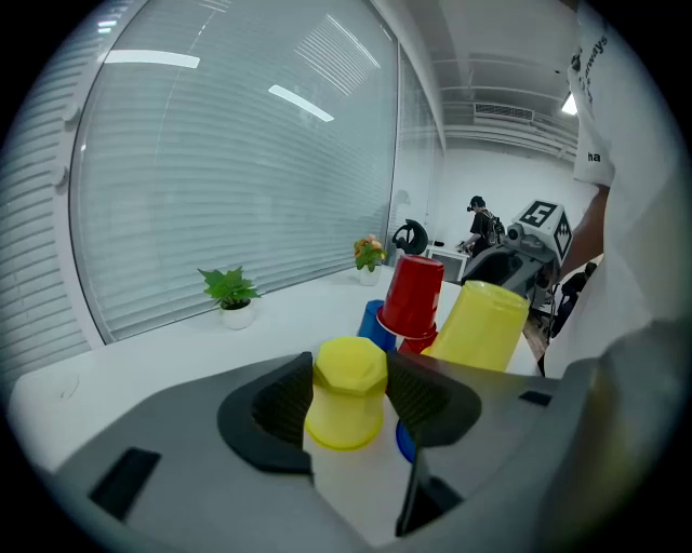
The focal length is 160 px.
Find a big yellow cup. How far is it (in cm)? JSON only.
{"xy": [482, 323], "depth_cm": 7.9}
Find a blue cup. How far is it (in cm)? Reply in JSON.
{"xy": [372, 321], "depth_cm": 21.7}
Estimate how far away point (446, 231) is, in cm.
245.0
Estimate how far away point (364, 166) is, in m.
0.589
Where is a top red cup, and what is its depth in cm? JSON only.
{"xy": [413, 294], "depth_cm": 14.9}
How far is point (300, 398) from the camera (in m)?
0.075
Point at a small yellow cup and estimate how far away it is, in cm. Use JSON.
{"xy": [347, 390], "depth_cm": 8.2}
